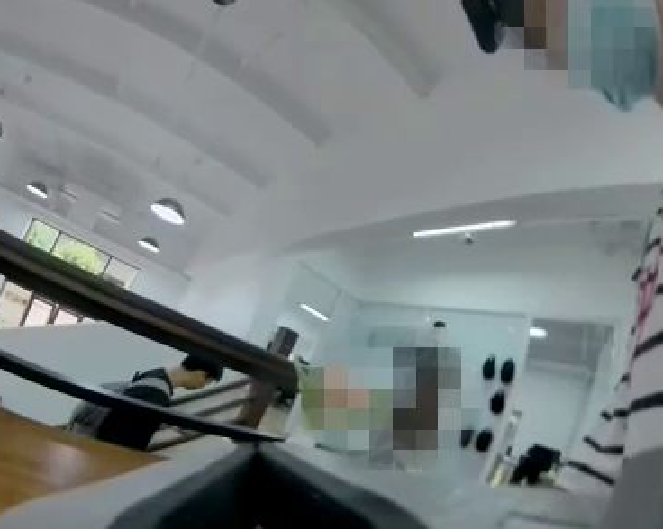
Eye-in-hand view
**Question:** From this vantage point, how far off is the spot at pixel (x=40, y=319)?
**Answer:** ~3.46 m

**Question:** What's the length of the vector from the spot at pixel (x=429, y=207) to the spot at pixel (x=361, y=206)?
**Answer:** ~0.71 m

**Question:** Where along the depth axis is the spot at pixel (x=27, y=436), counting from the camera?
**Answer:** ~0.20 m

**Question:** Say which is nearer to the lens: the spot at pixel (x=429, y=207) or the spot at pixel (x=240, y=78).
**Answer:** the spot at pixel (x=429, y=207)

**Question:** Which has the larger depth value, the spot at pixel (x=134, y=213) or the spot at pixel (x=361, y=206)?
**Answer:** the spot at pixel (x=134, y=213)

